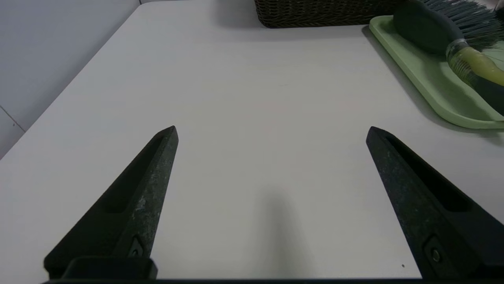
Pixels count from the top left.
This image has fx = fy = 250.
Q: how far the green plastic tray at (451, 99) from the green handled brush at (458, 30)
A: about 9.1 cm
